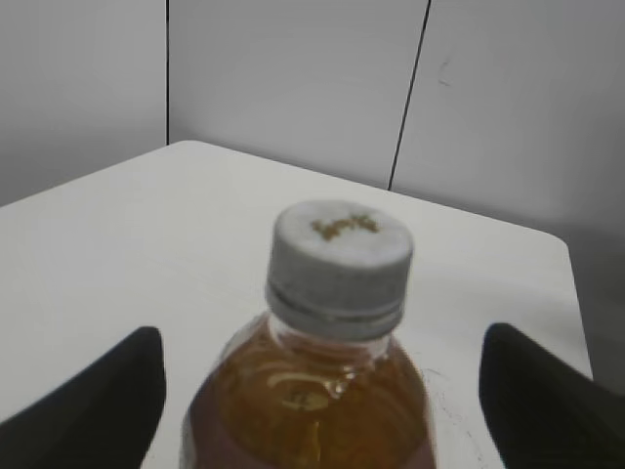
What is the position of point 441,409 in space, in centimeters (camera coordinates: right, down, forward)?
(8.8, 13.0, 33.0)

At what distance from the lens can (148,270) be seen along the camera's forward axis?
0.444 m

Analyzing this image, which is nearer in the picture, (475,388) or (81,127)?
(475,388)

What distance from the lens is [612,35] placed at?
20.91 inches

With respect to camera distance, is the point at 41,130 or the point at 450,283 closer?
the point at 450,283

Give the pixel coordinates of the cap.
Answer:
(339, 258)

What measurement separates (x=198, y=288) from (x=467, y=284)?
0.261 meters

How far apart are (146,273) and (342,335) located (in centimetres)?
37.9

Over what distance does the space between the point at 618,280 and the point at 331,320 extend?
2.163ft

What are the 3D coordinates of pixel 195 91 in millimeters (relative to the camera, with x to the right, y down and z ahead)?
(-186, -203, 771)

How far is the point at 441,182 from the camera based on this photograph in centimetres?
66.6

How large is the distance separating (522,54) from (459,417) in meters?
0.436

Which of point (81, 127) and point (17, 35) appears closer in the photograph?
point (17, 35)

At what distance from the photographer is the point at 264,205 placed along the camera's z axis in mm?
599

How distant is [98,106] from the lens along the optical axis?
70.1 cm

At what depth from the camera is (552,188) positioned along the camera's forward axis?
613mm

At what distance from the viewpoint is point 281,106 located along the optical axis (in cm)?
72.3

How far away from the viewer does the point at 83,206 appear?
539mm

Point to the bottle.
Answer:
[312,401]
